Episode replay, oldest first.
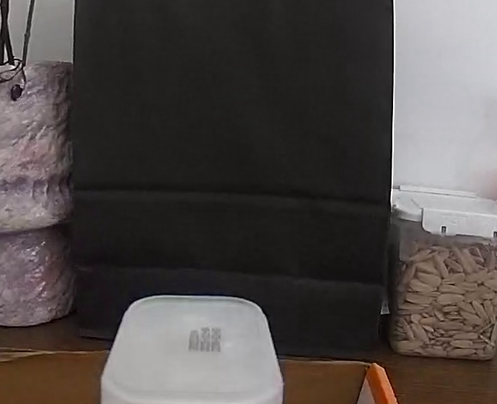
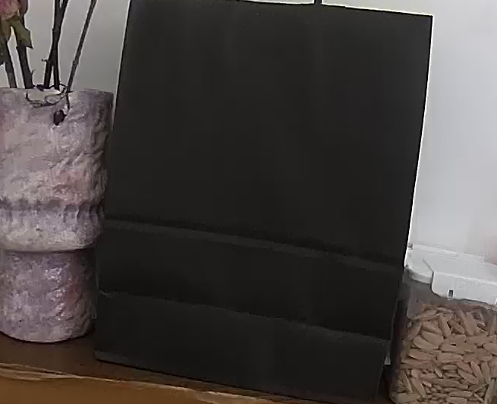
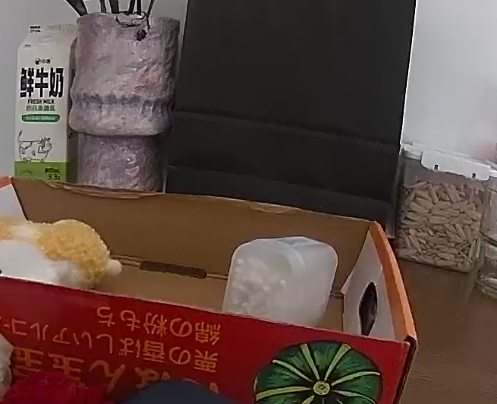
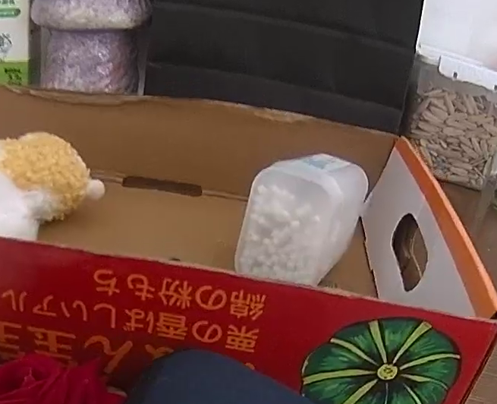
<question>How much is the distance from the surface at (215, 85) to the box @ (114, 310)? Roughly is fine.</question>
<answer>40 cm.</answer>
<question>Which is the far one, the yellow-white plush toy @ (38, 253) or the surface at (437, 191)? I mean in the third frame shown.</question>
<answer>The surface at (437, 191).</answer>
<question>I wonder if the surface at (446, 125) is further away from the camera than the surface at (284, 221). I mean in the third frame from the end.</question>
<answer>Yes.</answer>
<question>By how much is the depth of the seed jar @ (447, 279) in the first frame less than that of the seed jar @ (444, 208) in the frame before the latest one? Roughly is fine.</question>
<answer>17 cm.</answer>
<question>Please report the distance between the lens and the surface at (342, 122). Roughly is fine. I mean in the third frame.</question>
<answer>60 cm.</answer>
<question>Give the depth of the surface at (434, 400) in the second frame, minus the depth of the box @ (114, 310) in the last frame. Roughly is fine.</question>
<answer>26 cm.</answer>
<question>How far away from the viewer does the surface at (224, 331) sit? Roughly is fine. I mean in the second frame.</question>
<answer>47 cm.</answer>
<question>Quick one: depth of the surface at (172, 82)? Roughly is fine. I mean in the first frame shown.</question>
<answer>44 cm.</answer>
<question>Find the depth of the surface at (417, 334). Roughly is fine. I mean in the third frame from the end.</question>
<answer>45 cm.</answer>
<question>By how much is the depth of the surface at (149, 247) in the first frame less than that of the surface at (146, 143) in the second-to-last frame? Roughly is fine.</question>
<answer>23 cm.</answer>
